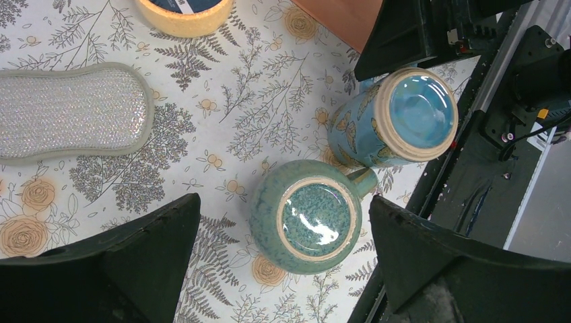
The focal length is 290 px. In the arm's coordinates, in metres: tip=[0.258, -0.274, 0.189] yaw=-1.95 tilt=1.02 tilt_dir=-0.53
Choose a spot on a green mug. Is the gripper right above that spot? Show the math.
Green mug: at (310, 225)
Where the gripper would land: (256, 201)
Error right in the image ≈ 0.045 m
Error up in the image ≈ -0.020 m
Image right, in the arm's axes = (cos(yaw), sin(yaw)) = (cos(-1.95), sin(-1.95)) = (-0.370, -0.929)
Image up, in the arm's axes = (-sin(yaw), cos(yaw)) = (0.929, -0.370)
Move = error right · image right + error up · image up = 0.045 · (-0.370, -0.929) + (-0.020) · (0.929, -0.370) = (-0.035, -0.034) m
Goal = tip + move = (0.258, -0.274) + (-0.035, -0.034) = (0.223, -0.308) m
Distance to move = √((-0.035)² + (-0.034)²) = 0.049 m
Lined up (within 0.02 m)? 0.049 ≥ 0.02, so no
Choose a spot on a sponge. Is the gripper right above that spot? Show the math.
Sponge: at (67, 111)
Where the gripper would land: (256, 201)
Error right in the image ≈ -0.174 m
Error up in the image ≈ 0.085 m
Image right, in the arm's axes = (cos(yaw), sin(yaw)) = (cos(-1.95), sin(-1.95)) = (-0.370, -0.929)
Image up, in the arm's axes = (-sin(yaw), cos(yaw)) = (0.929, -0.370)
Move = error right · image right + error up · image up = -0.174 · (-0.370, -0.929) + 0.085 · (0.929, -0.370) = (0.143, 0.130) m
Goal = tip + move = (0.258, -0.274) + (0.143, 0.130) = (0.401, -0.144) m
Distance to move = √(0.143² + 0.130²) = 0.193 m
Lined up (within 0.02 m)? 0.193 ≥ 0.02, so no
